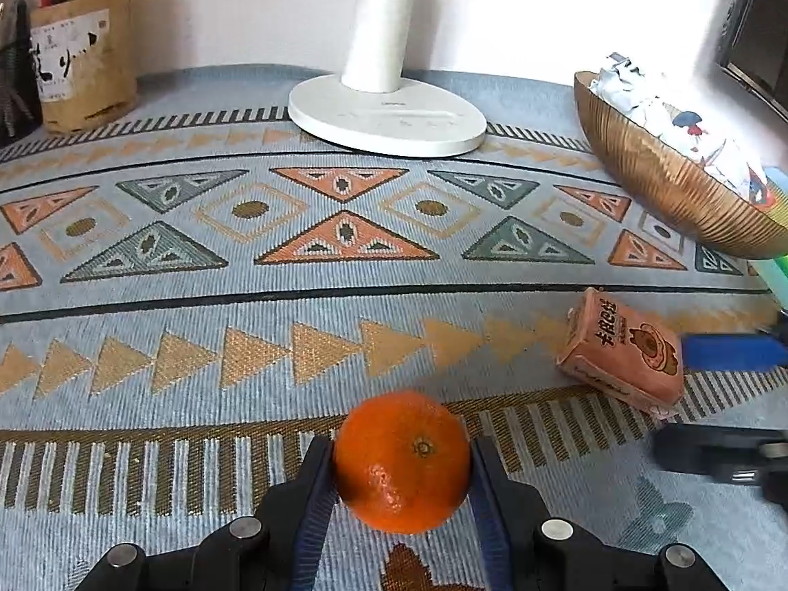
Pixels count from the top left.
If the pink snack packet at 620,350 were stacked directly on top of the orange tangerine at 404,462, which way would the pink snack packet at 620,350 have to shift sideways in the image: right or left? -> Left
With fake shallow focus locked on the nearest part of the scene, which of the orange tangerine at 404,462 or the pink snack packet at 620,350 would look crisper? -> The orange tangerine
Viewing this photo on a small screen that starts at the top and scrolls down, which of the orange tangerine at 404,462 or the pink snack packet at 620,350 comes into view last? -> The orange tangerine
A guess about which side of the pink snack packet at 620,350 the orange tangerine at 404,462 is on turned out correct. Which side was guessed, left or right? -> Left
Does `assert z(the orange tangerine at 404,462) >= z(the pink snack packet at 620,350)` pass, with z the distance along the camera's optical axis? -> No
